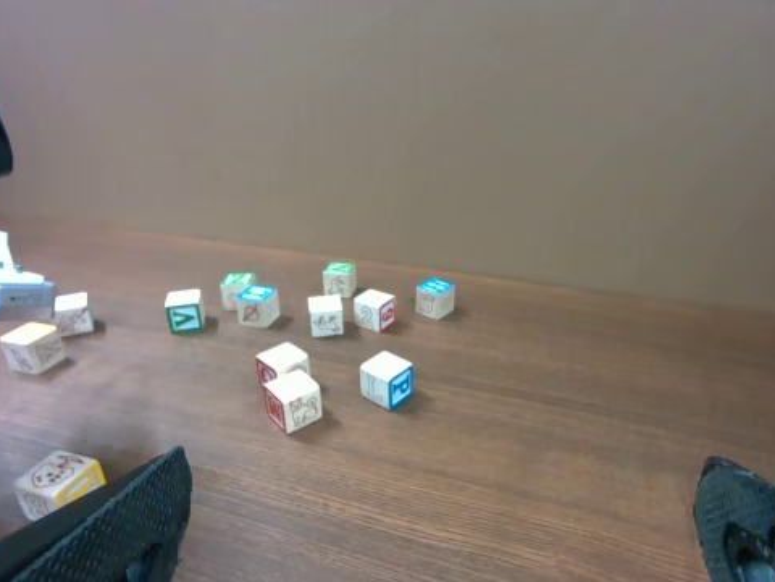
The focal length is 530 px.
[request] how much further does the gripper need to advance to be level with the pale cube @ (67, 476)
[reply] Approximately 5.8 in.
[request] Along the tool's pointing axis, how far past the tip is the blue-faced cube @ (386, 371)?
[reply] Approximately 10.4 in.
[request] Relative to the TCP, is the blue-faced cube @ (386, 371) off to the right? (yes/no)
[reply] No.
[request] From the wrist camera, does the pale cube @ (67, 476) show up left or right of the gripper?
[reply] Left.
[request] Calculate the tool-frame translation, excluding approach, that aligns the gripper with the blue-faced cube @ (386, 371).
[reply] Left: 1.8 in, down: 5.9 in.
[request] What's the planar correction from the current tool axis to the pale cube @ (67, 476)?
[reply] Left: 8.4 in, down: 5.7 in.
